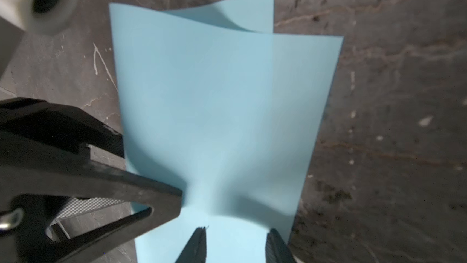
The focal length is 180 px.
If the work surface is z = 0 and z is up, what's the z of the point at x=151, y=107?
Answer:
It's 2.1 centimetres up.
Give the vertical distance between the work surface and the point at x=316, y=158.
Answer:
Its height is 0.0 centimetres.
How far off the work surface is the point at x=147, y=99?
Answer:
Its height is 2.2 centimetres.
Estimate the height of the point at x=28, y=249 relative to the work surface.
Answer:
It's 7.4 centimetres up.
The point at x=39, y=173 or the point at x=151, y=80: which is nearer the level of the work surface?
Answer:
It's the point at x=151, y=80.
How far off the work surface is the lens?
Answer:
It's 8.2 centimetres up.
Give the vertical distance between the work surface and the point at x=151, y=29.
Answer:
It's 1.7 centimetres up.
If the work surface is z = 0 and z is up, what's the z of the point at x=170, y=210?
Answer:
It's 2.6 centimetres up.
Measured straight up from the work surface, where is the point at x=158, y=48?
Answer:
Its height is 1.7 centimetres.
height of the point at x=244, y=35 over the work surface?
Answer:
Its height is 0.0 centimetres.
